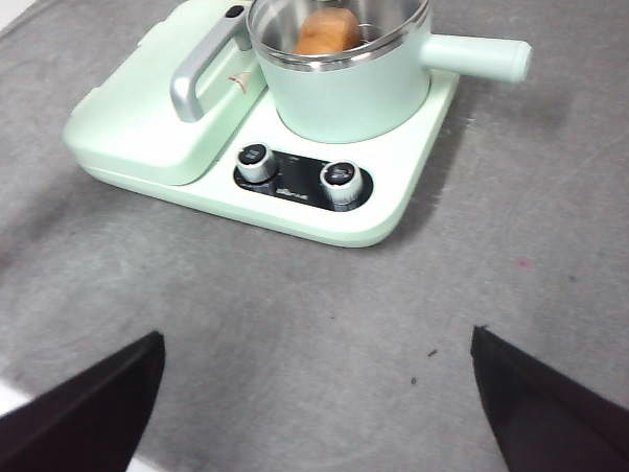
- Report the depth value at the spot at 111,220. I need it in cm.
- around 51.3 centimeters
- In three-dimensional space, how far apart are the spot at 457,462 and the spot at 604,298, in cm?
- around 16.5 centimeters
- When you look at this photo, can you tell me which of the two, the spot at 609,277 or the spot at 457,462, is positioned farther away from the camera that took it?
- the spot at 609,277
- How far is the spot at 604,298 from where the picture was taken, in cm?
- around 35.3 centimeters
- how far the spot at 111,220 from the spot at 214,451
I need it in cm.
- around 28.0 centimeters
